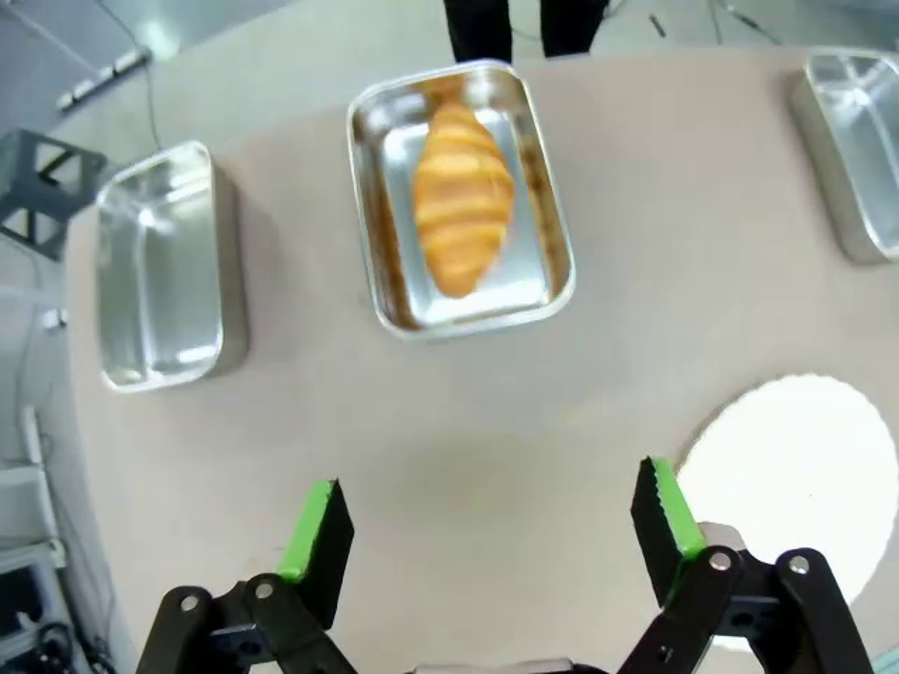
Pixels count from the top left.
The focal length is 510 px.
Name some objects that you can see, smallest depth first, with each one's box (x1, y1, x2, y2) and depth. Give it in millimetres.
1. white round plate: [678, 375, 899, 602], 317 mm
2. silver metal tray: [791, 52, 899, 264], 330 mm
3. silver metal tray: [348, 62, 575, 338], 360 mm
4. silver metal tray: [96, 142, 247, 392], 400 mm
5. white power strip: [56, 49, 152, 112], 1513 mm

